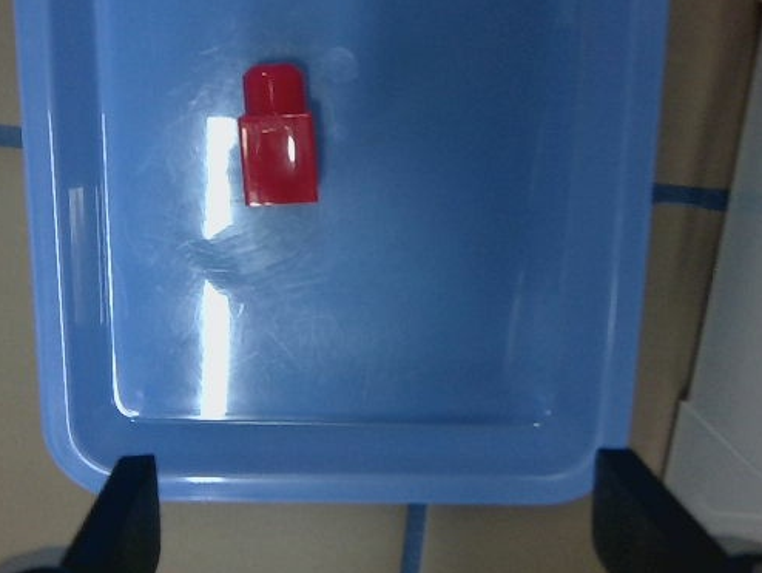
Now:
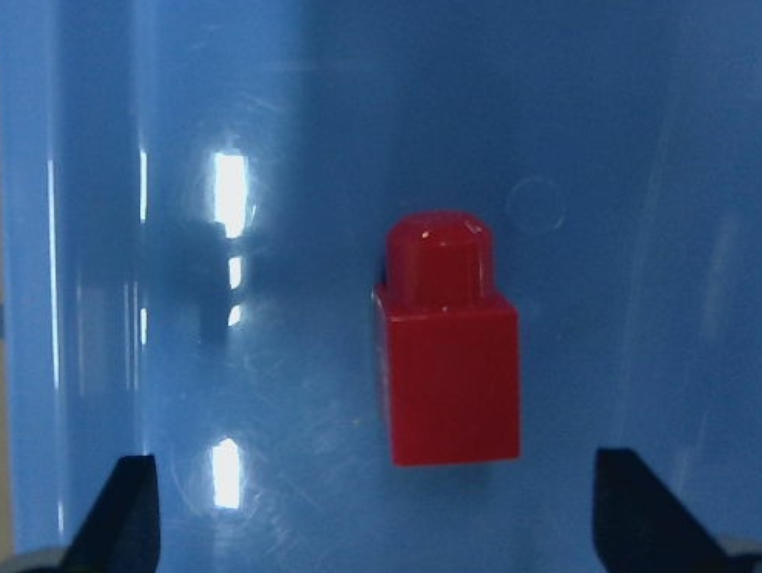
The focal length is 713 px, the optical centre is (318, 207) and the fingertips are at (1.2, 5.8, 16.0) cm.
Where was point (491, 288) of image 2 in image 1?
[303, 105]
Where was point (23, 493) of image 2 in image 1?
[36, 225]
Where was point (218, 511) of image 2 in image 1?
[150, 237]
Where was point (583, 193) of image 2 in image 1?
[366, 60]
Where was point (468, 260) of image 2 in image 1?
[287, 88]
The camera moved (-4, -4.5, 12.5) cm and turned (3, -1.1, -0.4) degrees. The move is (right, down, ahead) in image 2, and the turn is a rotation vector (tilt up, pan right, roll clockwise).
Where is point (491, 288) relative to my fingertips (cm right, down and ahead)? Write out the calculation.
In image 1: (303, 105)
Lens distortion: small
Corrected for the turn = (303, 105) rotated by (-3, 1.1, 0.4) degrees = (317, 143)
Shift in x = 317 - 491 = -174 px
Pixels from centre = 317 - 318 = -1 px
Depth = (focal length * move right - pixels from centre * move ahead) / shift = (713 * (-4) - (-1) * 12.5) / (-174) = (-2852 - (-12.5)) / (-174) = -2839.5 / (-174) = 16.3 cm
Right of the camera = (x - centre x) * depth / focal length = (491 - 318) * 16.3 / 713 = 4.0 cm
Down from the camera = (y - centre y) * depth / focal length = (288 - 207) * 16.3 / 713 = 1.9 cm
From the fingertips = (right, down, depth) - fingertips = (4.0, 1.9, 16.3) - (1.2, 5.8, 16.0) = (2.8, -3.9, 0.3) cm
Between the fingers? no
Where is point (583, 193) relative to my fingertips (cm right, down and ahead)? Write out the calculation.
In image 1: (366, 60)
Lens distortion: small
Corrected for the turn = (366, 60) rotated by (-3, 1.1, 0.4) degrees = (380, 99)
Shift in x = 380 - 583 = -203 px
Pixels from centre = 380 - 318 = 62 px
Depth = (focal length * move right - pixels from centre * move ahead) / shift = (713 * (-4) - 62 * 12.5) / (-203) = (-2852 - 775) / (-203) = -3627 / (-203) = 17.9 cm
Right of the camera = (x - centre x) * depth / focal length = (583 - 318) * 17.9 / 713 = 6.7 cm
Down from the camera = (y - centre y) * depth / focal length = (193 - 207) * 17.9 / 713 = -0.4 cm
From the fingertips = (right, down, depth) - fingertips = (6.7, -0.4, 17.9) - (1.2, 5.8, 16.0) = (5.5, -6.2, 1.9) cm
Between the fingers? no
